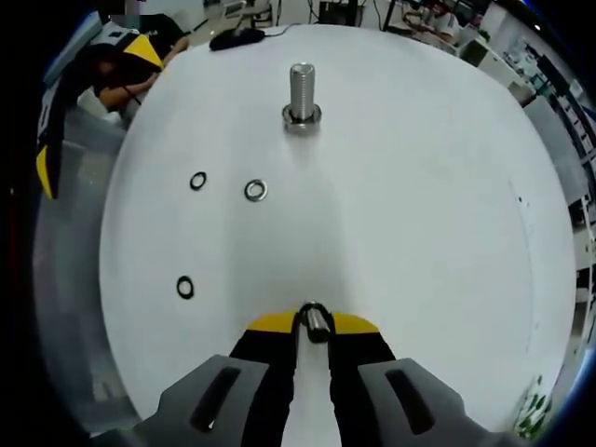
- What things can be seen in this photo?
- A white table holds an upright metal bolt, three loose small rings and a dark object with a cable at the far edge, with a black and yellow gripper holding a small metal piece in front and people in the background.
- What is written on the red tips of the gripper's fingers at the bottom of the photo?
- The coloured parts of those fingers are yellow, not red, and no writing is visible on them.
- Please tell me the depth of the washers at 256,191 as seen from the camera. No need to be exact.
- 15 centimeters
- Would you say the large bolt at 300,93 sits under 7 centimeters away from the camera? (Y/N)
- N
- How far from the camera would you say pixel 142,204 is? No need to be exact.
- 15 centimeters
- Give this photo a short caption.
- Gripper working over a white table of hardware
